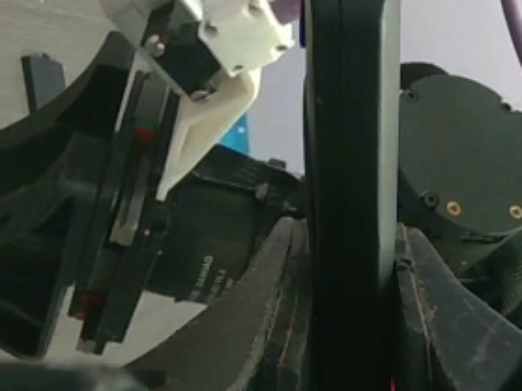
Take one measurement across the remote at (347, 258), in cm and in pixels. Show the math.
Physical span ≈ 1.2 cm
Opposite edges: (311, 258), (393, 259)
Apparent span = √((393 - 311)² + (259 - 258)²) = 82 px
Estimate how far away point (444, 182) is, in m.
0.214
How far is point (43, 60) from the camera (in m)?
0.435
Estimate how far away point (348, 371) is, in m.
0.111
